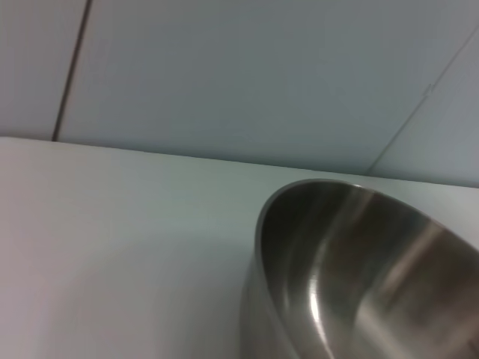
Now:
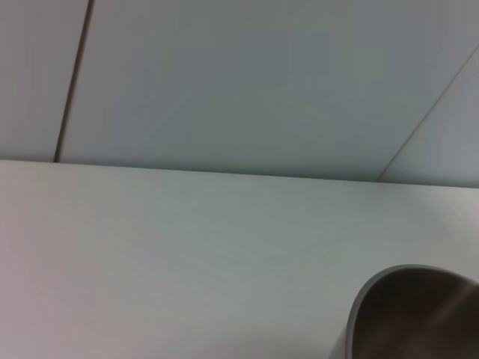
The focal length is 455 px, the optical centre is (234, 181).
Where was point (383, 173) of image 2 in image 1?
[373, 167]
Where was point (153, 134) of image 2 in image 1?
[151, 117]
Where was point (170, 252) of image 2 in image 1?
[166, 230]
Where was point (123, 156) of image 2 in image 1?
[121, 139]
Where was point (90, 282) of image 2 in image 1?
[88, 254]
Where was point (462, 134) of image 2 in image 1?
[452, 132]
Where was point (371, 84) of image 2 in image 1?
[365, 77]
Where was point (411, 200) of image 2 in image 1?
[401, 194]
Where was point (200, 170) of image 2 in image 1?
[196, 156]
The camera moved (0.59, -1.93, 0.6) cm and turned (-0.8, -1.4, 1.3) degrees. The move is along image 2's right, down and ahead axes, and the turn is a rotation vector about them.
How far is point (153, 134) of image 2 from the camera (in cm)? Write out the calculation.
In image 1: (151, 117)
Lens distortion: small
Corrected for the turn = (151, 117) rotated by (0.8, 1.4, -1.3) degrees = (161, 113)
Shift in y = 113 − 134 = -21 px
Pixels from centre = 113 − 181 = -68 px
Depth = (focal length × move down − pixels from centre × move ahead) ÷ shift = (455 × (-1.93) − (-68) × 0.6) ÷ (-21) = (-878.15 − (-40.8)) ÷ (-21) = -837.35 ÷ (-21) = 39.9 cm
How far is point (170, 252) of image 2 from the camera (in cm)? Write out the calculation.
In image 1: (166, 230)
Lens distortion: small
Corrected for the turn = (166, 230) rotated by (0.8, 1.4, -1.3) degrees = (178, 225)
Shift in y = 225 − 252 = -27 px
Pixels from centre = 225 − 181 = 44 px
Depth = (focal length × move down − pixels from centre × move ahead) ÷ shift = (455 × (-1.93) − 44 × 0.6) ÷ (-27) = (-878.15 − 26.4) ÷ (-27) = -904.55 ÷ (-27) = 33.5 cm
